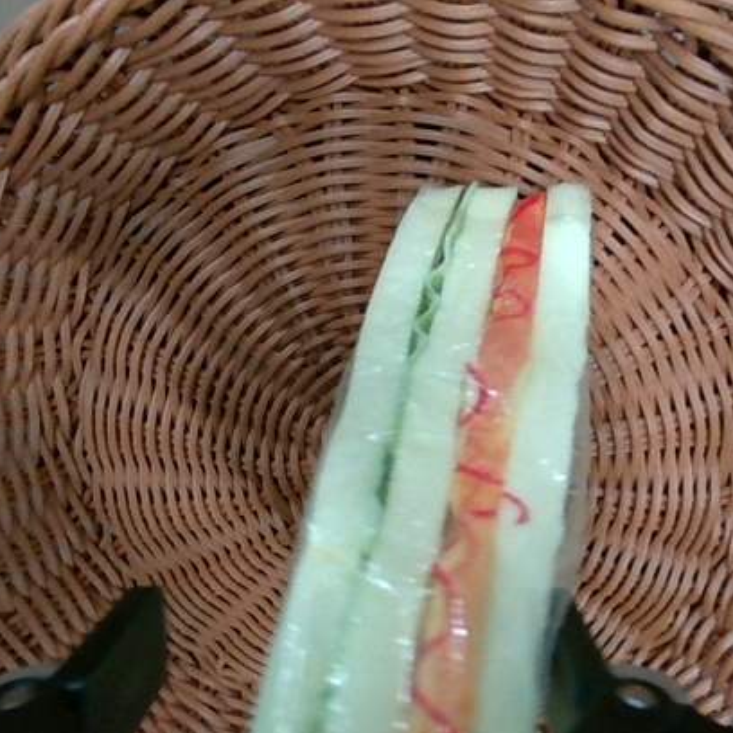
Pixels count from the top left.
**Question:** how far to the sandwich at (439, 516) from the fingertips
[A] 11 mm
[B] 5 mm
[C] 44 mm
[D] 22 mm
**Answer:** [C]

